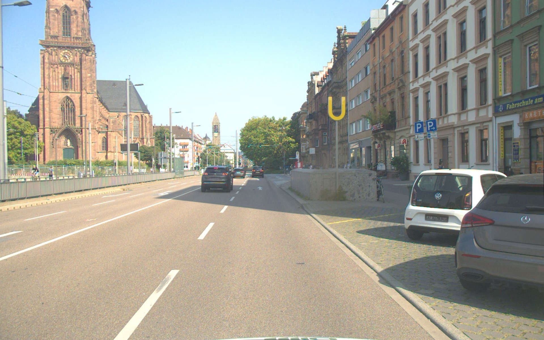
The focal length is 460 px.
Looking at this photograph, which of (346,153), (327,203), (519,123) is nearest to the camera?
(327,203)

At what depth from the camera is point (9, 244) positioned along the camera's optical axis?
9.24m

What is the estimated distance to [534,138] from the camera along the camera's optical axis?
23.3m

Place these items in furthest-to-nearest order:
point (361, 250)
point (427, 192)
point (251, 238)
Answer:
point (251, 238)
point (427, 192)
point (361, 250)

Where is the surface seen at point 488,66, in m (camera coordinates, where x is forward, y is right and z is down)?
(26.76, 12.39, -5.63)

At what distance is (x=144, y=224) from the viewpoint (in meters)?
12.0

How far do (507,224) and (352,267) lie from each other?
278 cm

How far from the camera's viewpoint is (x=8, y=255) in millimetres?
7749

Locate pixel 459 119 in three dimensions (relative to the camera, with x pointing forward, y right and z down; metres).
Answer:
(30.61, 12.22, -3.04)

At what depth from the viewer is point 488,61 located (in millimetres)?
26730

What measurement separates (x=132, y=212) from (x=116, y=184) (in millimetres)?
21653

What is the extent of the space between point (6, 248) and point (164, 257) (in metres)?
3.45

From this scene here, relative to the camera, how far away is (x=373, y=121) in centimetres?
4839

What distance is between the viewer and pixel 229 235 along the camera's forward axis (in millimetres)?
10252

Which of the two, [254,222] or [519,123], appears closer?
[254,222]

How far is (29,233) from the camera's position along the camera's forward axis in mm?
10878

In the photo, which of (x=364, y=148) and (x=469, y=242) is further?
(x=364, y=148)

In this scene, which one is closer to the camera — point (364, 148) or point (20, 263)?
point (20, 263)

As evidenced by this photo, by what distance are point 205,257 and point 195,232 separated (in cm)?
312

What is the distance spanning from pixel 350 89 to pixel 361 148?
10.3 metres

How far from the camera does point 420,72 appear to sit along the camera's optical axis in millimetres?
37654

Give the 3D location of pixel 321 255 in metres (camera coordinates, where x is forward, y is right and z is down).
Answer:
(8.04, 0.79, 1.47)

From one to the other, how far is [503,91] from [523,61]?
2549mm
